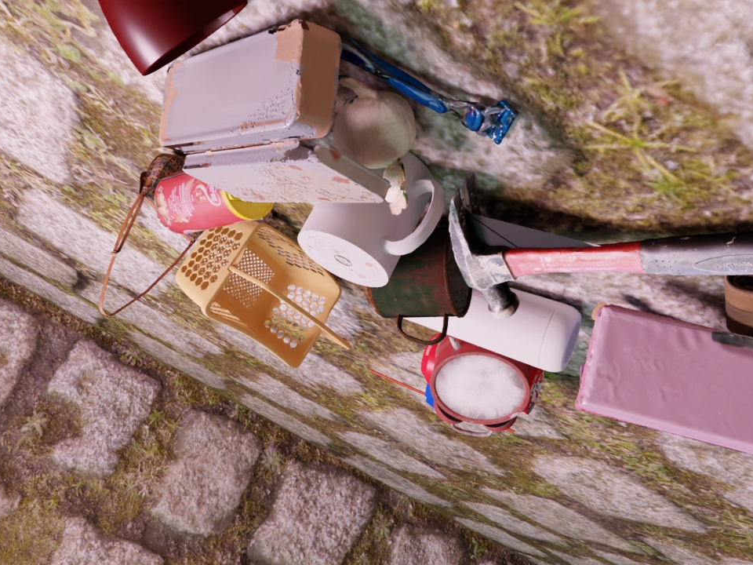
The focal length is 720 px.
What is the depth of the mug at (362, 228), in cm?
60.0
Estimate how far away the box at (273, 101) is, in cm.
56.1
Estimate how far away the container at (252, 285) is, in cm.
87.0
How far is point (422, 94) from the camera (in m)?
0.490
